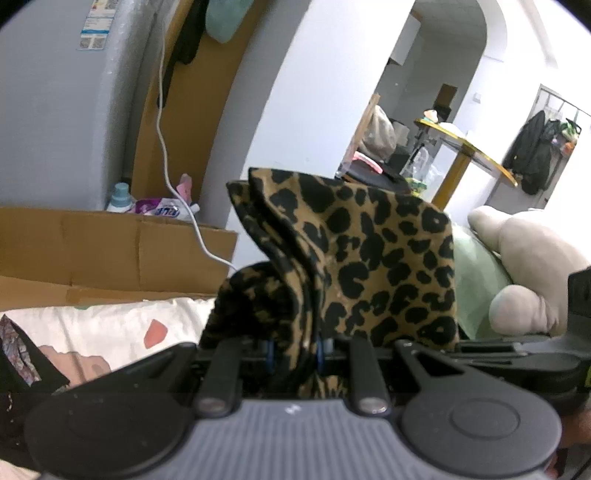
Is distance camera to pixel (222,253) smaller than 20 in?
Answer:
No.
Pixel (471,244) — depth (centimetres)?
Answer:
It's 49.3 cm away.
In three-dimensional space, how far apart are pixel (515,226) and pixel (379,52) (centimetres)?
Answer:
My estimate is 51.2 cm.
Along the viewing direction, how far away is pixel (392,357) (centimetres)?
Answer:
Maybe 8.7 cm.
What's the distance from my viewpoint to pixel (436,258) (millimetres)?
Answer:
It's roughly 205 mm from the lens.
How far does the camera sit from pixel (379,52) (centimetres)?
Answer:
I'd say 52.5 cm.
